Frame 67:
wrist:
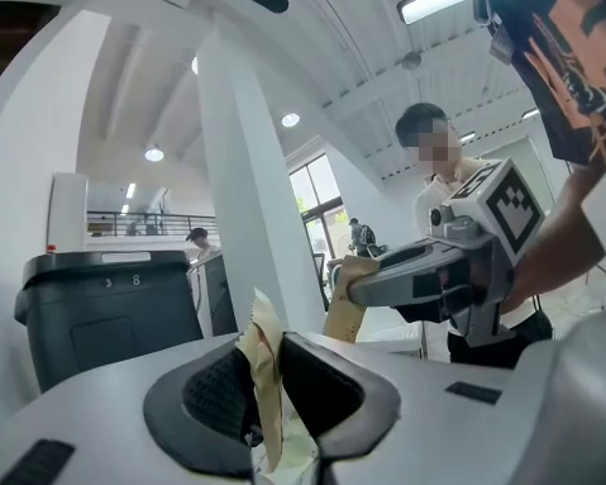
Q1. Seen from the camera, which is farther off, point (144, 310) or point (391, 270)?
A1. point (144, 310)

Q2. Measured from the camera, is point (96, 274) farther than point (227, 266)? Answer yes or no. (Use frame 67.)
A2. no

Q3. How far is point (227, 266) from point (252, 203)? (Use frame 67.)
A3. 255 mm

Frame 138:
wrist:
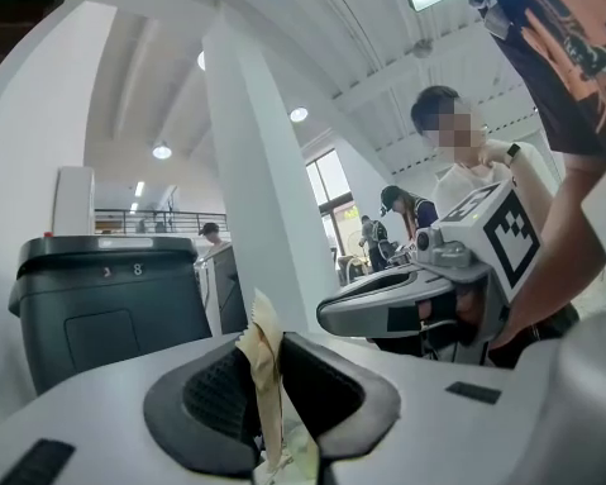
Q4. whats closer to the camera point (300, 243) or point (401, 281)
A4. point (401, 281)

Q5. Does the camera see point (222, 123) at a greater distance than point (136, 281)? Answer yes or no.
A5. yes

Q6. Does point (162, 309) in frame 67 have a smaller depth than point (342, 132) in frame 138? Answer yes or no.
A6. yes

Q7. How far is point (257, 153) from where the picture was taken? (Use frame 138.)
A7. 510 mm

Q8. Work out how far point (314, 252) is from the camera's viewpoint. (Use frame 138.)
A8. 549 mm

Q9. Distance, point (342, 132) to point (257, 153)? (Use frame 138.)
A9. 2100 mm

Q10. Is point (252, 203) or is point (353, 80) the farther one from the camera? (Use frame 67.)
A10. point (353, 80)

